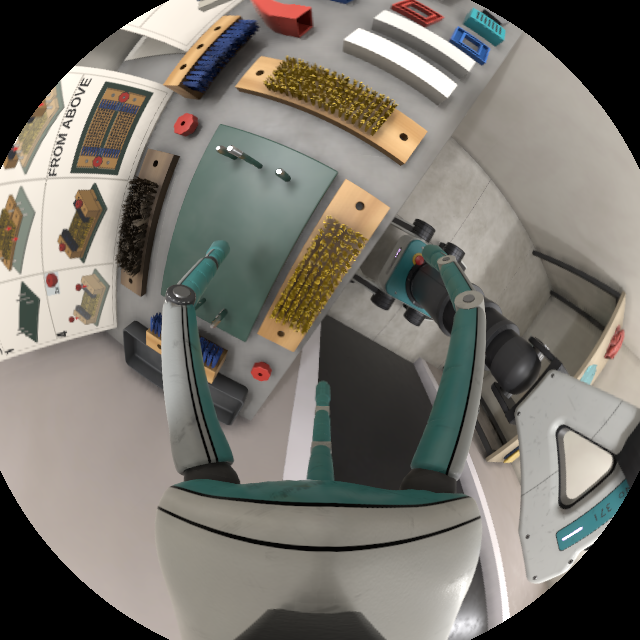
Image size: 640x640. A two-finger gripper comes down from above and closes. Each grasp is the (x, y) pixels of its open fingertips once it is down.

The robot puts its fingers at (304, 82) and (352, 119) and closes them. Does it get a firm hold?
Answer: No

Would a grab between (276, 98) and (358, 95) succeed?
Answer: No

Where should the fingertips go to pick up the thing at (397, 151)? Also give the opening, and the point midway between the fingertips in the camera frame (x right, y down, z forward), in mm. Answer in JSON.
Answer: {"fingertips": [[327, 135], [369, 87]], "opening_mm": 83, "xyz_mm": [30, -216, 141]}

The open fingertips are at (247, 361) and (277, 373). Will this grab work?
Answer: Yes

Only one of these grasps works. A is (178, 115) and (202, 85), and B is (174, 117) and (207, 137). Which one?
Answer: B

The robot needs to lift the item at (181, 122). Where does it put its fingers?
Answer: [[178, 143], [201, 110]]

